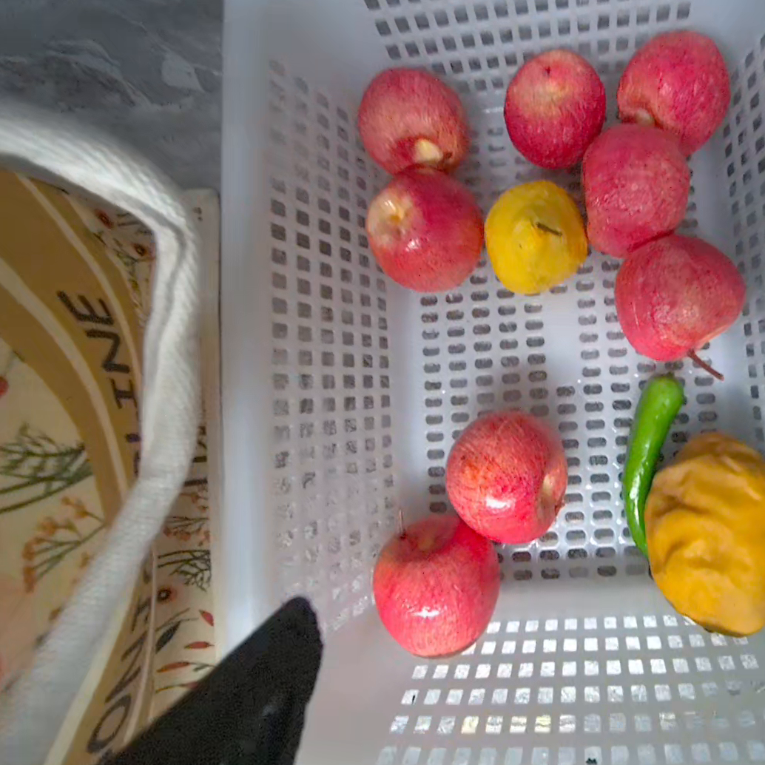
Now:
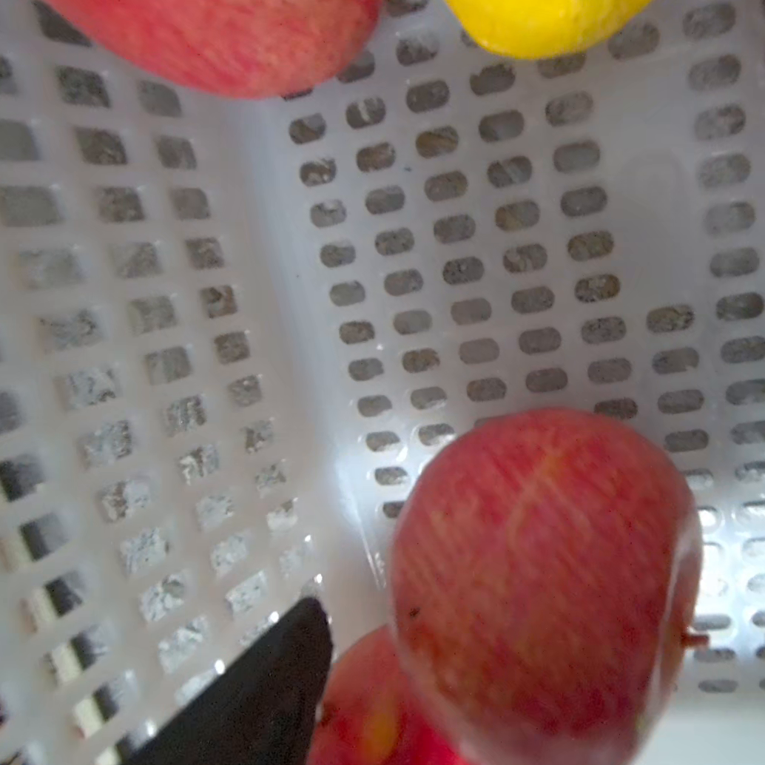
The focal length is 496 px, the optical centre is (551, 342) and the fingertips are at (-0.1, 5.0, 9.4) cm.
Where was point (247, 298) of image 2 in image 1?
[392, 362]
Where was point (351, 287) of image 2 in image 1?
[433, 365]
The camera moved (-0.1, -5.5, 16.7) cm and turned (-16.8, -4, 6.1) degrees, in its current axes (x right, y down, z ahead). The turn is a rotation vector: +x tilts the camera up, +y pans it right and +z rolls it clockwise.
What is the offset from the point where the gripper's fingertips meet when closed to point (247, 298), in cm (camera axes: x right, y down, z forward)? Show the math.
Same point in image 1: (392, 362)
Lens distortion: small
Corrected for the turn = (392, 362) rotated by (16.8, 4, -6.1) degrees = (421, 231)
Disparity in x = 421 - 247 = 174 px
Pixels from centre = 421 - 551 = -130 px
Depth = (focal length × move right - pixels from centre × move ahead) / disparity = (496 × (-0.1) - (-130) × 16.7) / 174 = (-49.6 - (-2171)) / 174 = 2121.4 / 174 = 12.2 cm
Right of the camera = (x - centre x) × depth / focal length = (247 - 551) × 12.2 / 496 = -7.5 cm
Down from the camera = (y - centre y) × depth / focal length = (298 - 342) × 12.2 / 496 = -1.1 cm
From the fingertips = (right, down, depth) - fingertips = (-7.5, -1.1, 12.2) - (-0.1, 5.0, 9.4) = (-7.4, -6.1, 2.8) cm
If I closed now, would that point be between the fingertips? no
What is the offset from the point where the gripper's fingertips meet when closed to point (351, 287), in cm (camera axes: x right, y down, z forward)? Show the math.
Same point in image 1: (433, 365)
Lens distortion: small
Corrected for the turn = (433, 365) rotated by (16.8, 4, -6.1) degrees = (462, 229)
Disparity in x = 462 - 351 = 111 px
Pixels from centre = 462 - 551 = -89 px
Depth = (focal length × move right - pixels from centre × move ahead) / disparity = (496 × (-0.1) - (-89) × 16.7) / 111 = (-49.6 - (-1486.3)) / 111 = 1436.7 / 111 = 12.9 cm
Right of the camera = (x - centre x) × depth / focal length = (351 - 551) × 12.9 / 496 = -5.2 cm
Down from the camera = (y - centre y) × depth / focal length = (287 - 342) × 12.9 / 496 = -1.4 cm
From the fingertips = (right, down, depth) - fingertips = (-5.2, -1.4, 12.9) - (-0.1, 5.0, 9.4) = (-5.1, -6.4, 3.5) cm
If I closed now, would that point be between the fingertips? no
